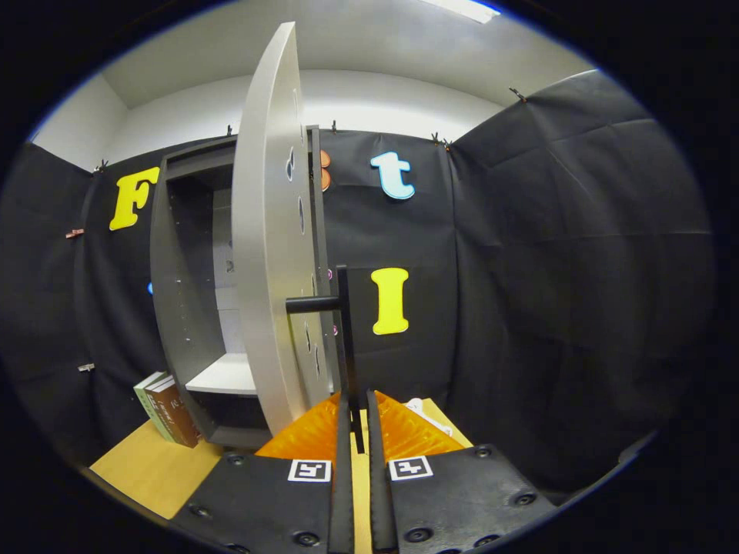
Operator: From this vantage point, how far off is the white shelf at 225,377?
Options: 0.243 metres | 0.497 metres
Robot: 0.497 metres
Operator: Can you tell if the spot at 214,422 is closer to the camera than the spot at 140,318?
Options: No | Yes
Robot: Yes
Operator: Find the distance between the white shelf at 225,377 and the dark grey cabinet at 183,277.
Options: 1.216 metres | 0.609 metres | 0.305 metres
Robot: 0.305 metres
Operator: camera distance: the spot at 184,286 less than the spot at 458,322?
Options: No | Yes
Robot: Yes
